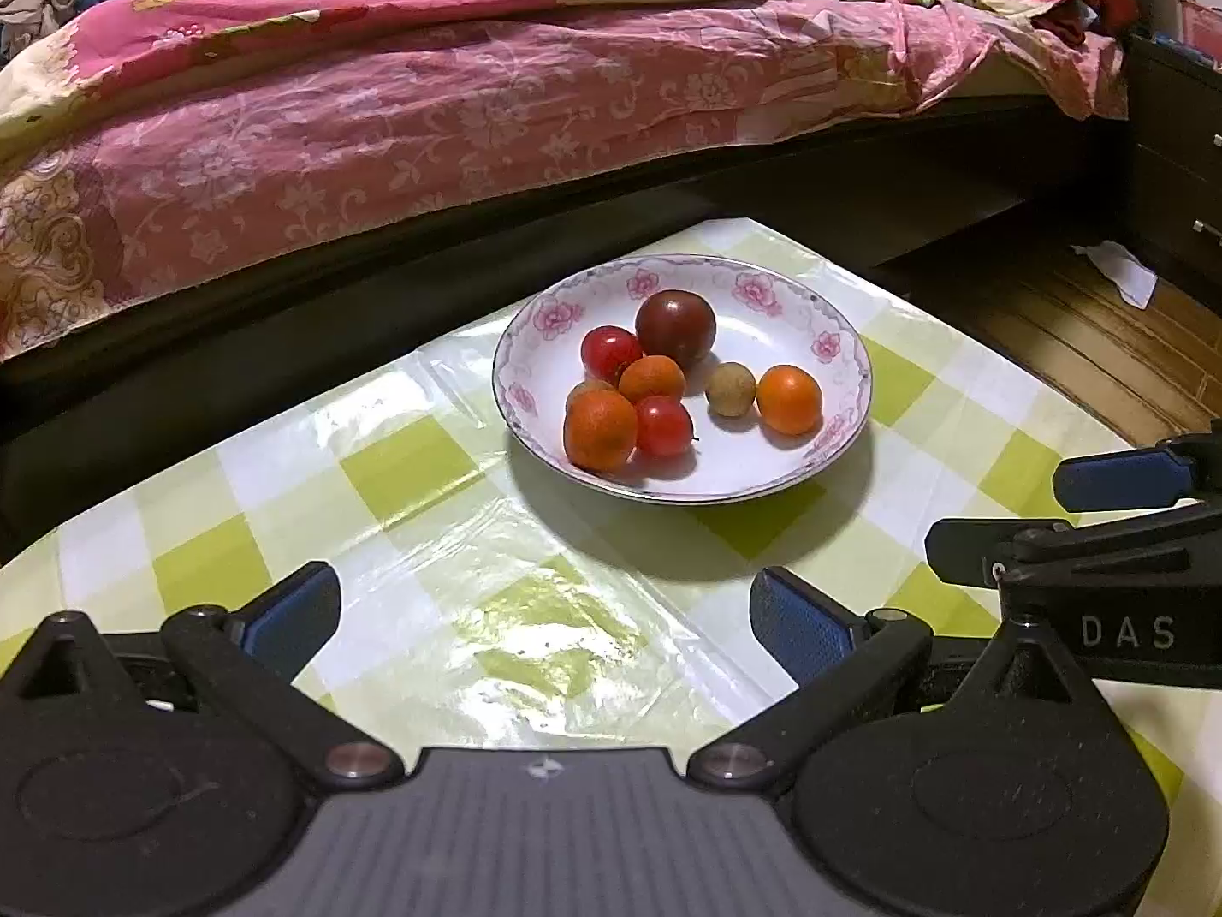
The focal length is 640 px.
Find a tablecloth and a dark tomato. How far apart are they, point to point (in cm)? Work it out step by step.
Tablecloth: at (540, 624), depth: about 23.6 cm
Dark tomato: at (674, 324), depth: about 30.3 cm
Difference across the image: about 14.0 cm
Depth difference = 30.3 - 23.6 = 6.7 cm
Distance = sqrt(difference across the image^2 + depth difference^2) = sqrt(14.0^2 + 6.7^2) = 15.5 cm
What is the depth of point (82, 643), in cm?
7.2
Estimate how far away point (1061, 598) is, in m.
0.080
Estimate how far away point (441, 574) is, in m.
0.257
